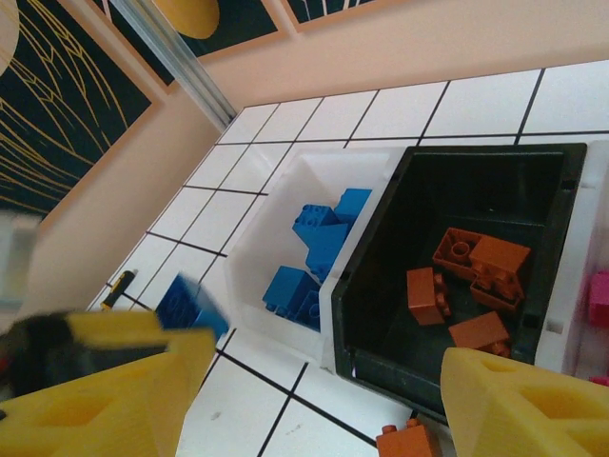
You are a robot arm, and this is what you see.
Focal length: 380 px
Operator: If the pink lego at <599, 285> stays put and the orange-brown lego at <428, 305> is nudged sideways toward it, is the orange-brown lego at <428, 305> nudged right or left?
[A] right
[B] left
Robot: [A] right
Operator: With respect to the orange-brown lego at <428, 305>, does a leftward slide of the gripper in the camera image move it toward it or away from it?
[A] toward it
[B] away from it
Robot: [B] away from it
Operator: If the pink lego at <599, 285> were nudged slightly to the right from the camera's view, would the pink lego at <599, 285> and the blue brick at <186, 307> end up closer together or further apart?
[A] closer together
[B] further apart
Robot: [B] further apart
